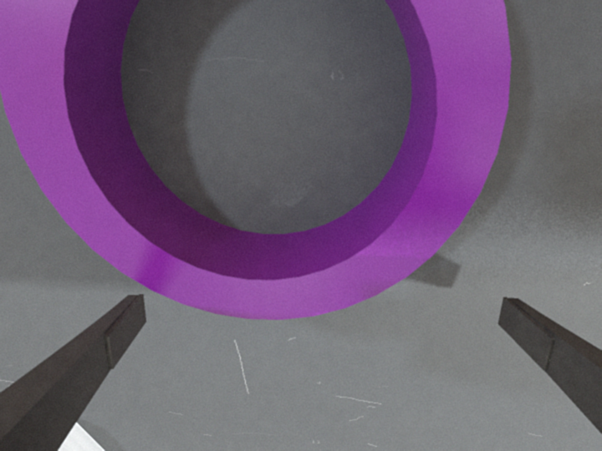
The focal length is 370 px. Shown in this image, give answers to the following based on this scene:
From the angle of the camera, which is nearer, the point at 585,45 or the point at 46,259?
the point at 585,45

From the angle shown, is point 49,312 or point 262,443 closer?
point 49,312

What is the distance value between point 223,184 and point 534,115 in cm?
8.5

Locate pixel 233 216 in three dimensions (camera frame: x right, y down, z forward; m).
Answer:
(-0.021, -0.003, 0.114)

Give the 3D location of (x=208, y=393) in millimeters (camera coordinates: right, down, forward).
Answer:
(-38, 70, 154)

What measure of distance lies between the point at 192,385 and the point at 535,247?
0.14 meters

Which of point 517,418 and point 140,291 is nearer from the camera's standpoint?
point 140,291

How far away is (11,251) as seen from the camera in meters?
0.12

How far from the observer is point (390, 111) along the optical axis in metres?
0.10

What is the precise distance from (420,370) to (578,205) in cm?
7.8

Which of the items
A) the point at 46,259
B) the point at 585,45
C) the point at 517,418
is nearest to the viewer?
the point at 585,45

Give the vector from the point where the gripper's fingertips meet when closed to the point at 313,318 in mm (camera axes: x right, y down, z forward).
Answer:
(-2, 10, 28)

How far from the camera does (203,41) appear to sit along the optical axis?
0.300 ft

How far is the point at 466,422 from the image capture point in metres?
0.15

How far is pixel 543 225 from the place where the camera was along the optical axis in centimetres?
11.0

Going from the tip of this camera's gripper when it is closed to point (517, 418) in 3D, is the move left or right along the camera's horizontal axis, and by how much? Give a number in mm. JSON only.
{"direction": "right", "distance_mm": 81}

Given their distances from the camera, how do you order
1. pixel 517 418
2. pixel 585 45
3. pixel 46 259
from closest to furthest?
pixel 585 45
pixel 46 259
pixel 517 418

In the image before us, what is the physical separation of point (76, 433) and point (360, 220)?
0.17 m

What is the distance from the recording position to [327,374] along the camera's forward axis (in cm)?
14.5

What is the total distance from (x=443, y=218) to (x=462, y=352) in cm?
7.6

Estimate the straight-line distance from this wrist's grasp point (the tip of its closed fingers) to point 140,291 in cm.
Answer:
6.8

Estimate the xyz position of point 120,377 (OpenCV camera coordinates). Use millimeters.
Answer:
(-74, 62, 152)

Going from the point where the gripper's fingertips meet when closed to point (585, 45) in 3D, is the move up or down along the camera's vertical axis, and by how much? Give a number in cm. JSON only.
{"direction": "up", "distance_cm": 6.6}

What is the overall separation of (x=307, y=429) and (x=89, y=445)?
0.10 meters

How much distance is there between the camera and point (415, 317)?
12.9cm

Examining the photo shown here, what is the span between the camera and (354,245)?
9.3 centimetres

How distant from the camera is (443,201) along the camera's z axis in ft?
0.27
